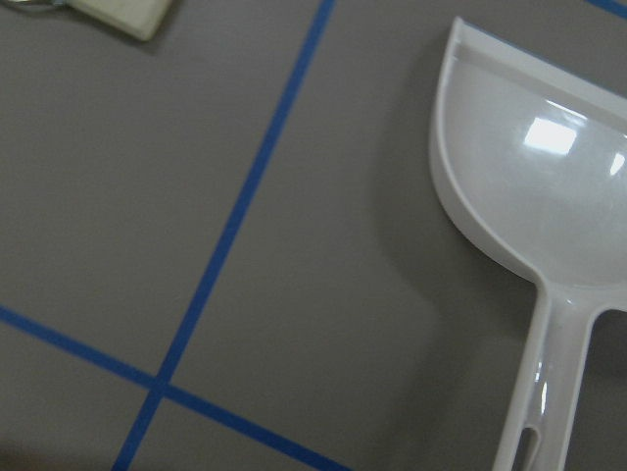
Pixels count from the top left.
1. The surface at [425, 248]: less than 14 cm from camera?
No.
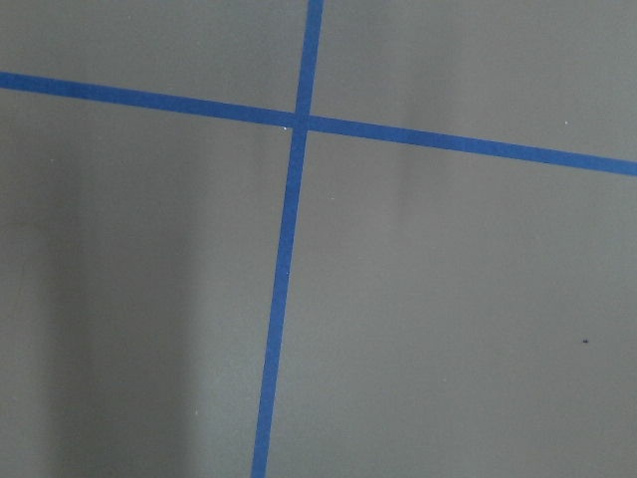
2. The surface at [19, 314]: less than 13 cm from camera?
No.
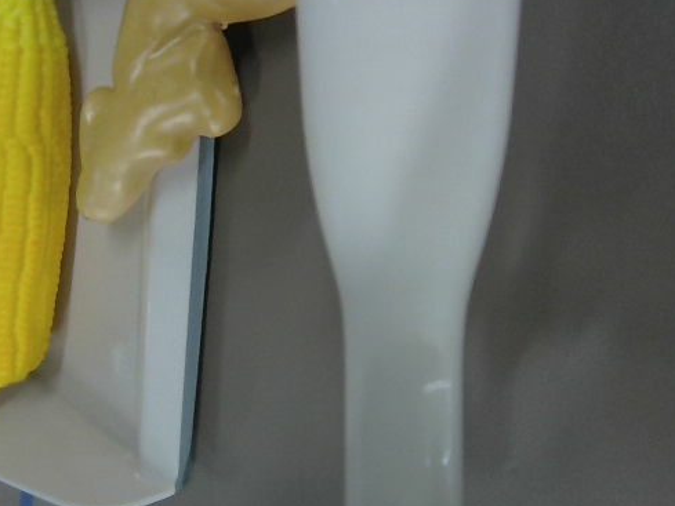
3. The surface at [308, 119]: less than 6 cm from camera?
No.
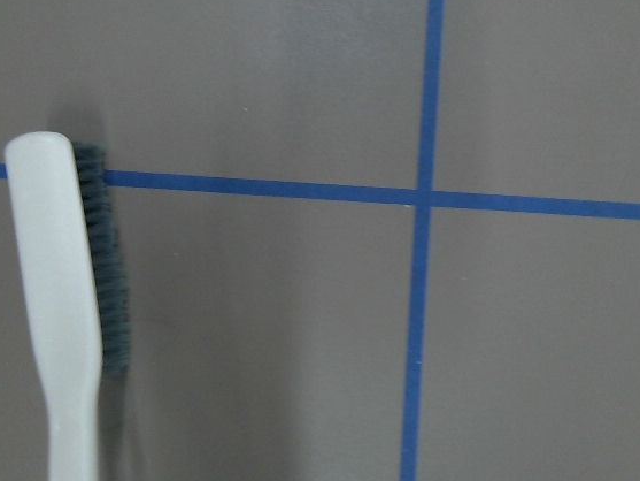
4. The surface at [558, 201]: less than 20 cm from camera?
No.
